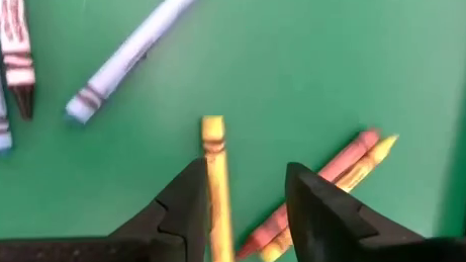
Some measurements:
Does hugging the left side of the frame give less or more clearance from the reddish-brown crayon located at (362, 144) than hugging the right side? More.
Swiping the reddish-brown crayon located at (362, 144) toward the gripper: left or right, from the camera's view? Left.
